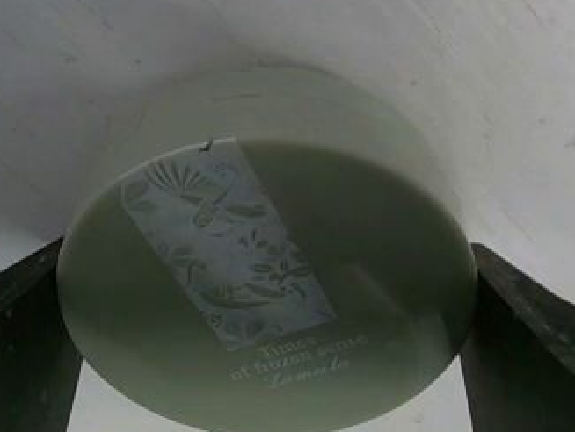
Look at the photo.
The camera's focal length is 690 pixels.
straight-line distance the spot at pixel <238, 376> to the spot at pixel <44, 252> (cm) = 4.5
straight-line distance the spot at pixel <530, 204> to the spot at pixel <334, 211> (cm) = 5.9
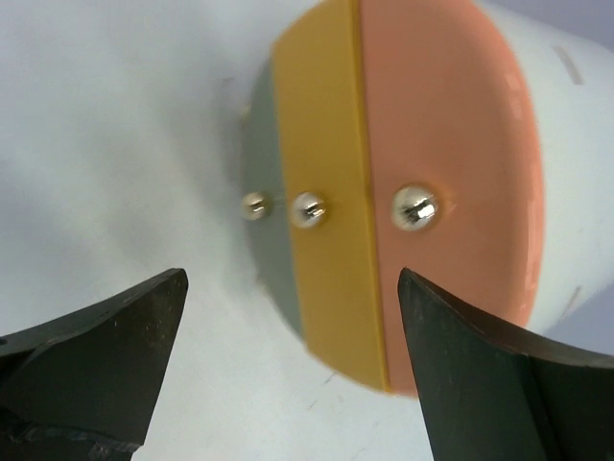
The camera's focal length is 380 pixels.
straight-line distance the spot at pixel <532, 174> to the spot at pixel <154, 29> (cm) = 29.5
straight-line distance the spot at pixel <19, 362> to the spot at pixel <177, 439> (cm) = 30.5
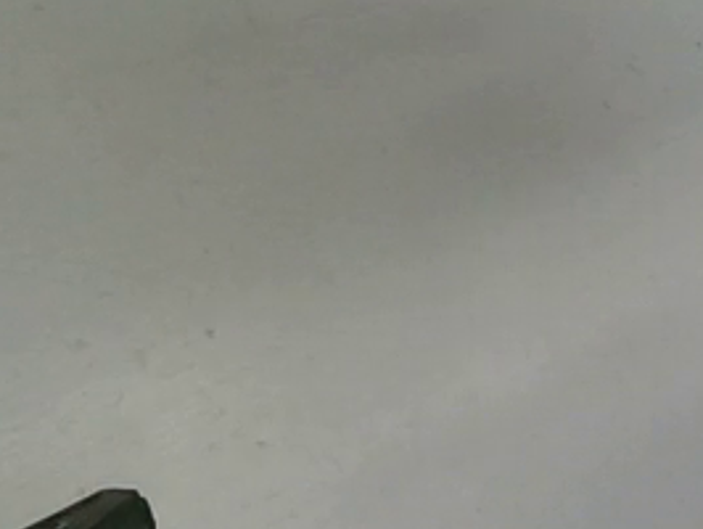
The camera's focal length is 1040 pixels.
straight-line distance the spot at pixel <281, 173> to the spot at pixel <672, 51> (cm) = 22.8
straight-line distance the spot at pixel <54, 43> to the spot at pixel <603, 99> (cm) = 23.2
